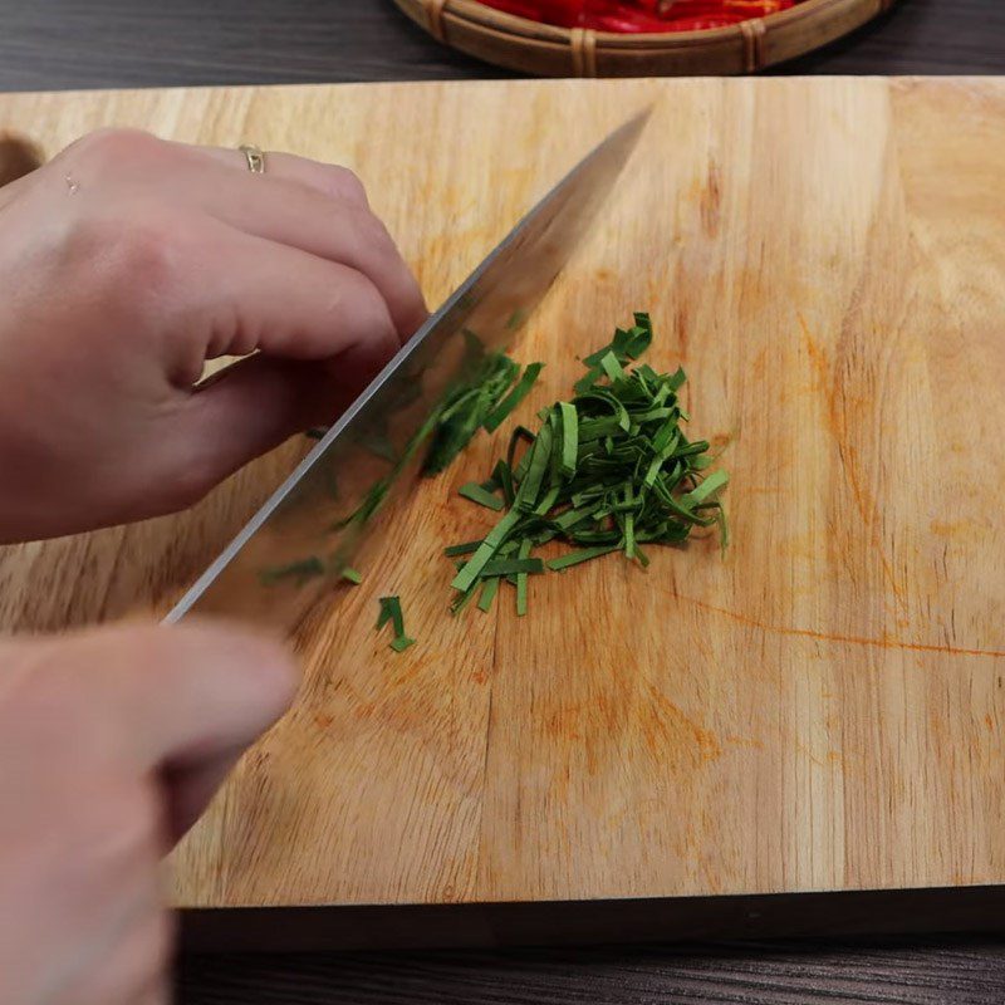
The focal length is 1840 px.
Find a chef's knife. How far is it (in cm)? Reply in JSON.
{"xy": [400, 413], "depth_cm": 52.1}
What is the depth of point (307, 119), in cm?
64.9
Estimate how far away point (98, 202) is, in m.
0.50
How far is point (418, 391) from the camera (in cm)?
52.6
